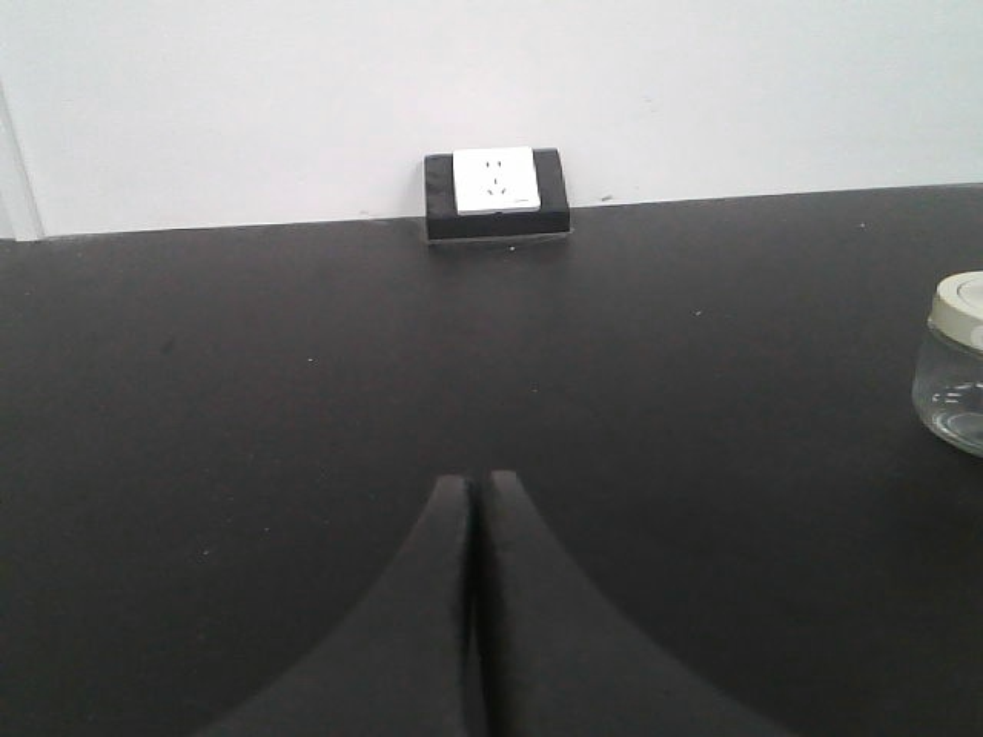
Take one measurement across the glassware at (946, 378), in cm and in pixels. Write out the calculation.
Actual size: about 8.8 cm
Endpoints: (946, 277), (946, 442)
Apparent size = 442 - 277 = 165 px
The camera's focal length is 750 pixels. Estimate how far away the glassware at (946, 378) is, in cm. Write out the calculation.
Distance from the camera = focal length * actual size / apparent size = 750 * 8.8 / 165 = 40.0 cm
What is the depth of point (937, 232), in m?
0.717
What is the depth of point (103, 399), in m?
0.498
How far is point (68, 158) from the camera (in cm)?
79.5
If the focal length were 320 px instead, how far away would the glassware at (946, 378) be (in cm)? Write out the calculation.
Distance from the camera = focal length * actual size / apparent size = 320 * 8.8 / 165 = 17.1 cm
